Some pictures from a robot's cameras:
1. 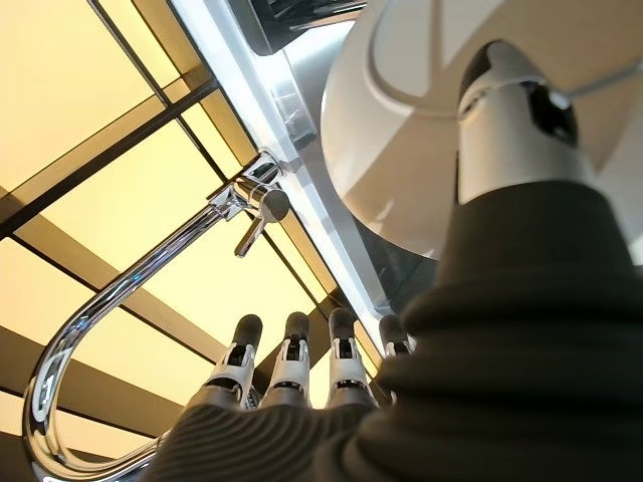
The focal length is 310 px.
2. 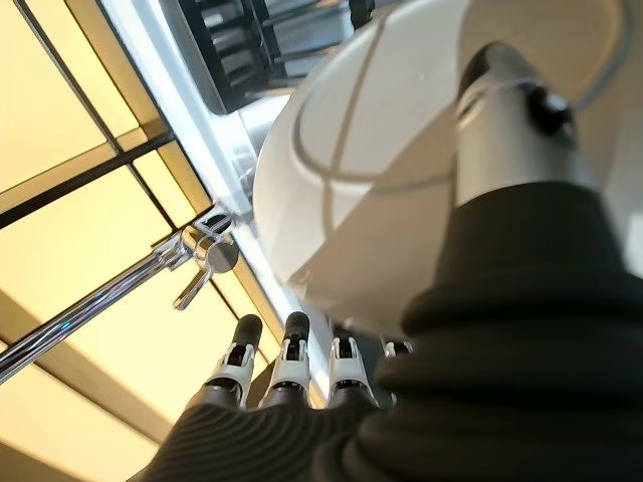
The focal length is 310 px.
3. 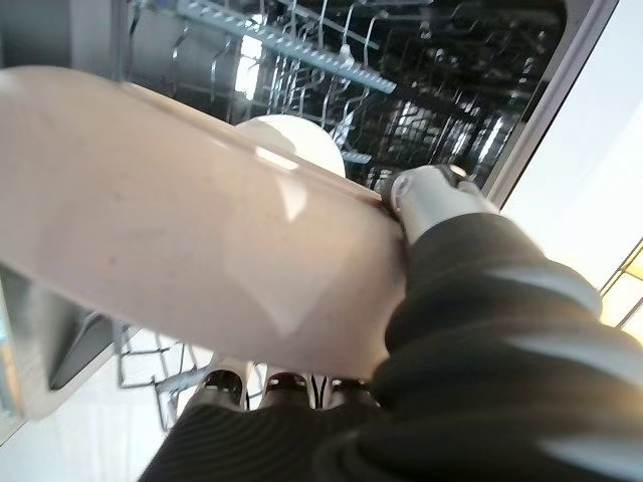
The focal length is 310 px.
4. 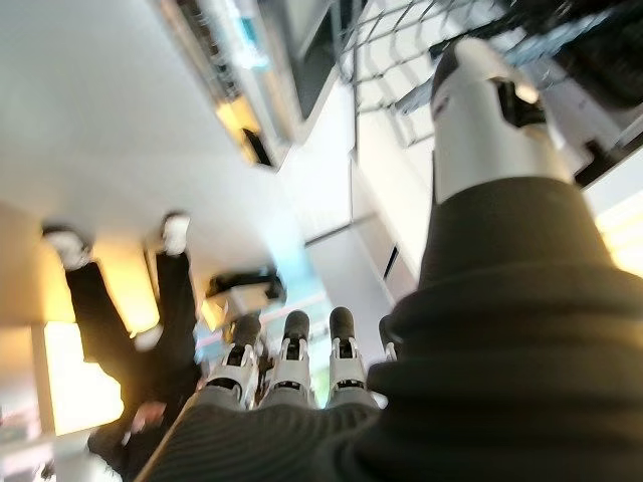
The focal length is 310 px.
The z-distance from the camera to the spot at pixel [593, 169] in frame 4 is 36 cm.
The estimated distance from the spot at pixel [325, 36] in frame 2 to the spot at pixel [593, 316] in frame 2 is 30 cm.
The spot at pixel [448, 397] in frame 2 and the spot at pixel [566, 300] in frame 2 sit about 2 cm from each other.
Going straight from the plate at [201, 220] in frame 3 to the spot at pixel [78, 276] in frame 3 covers 3 cm.
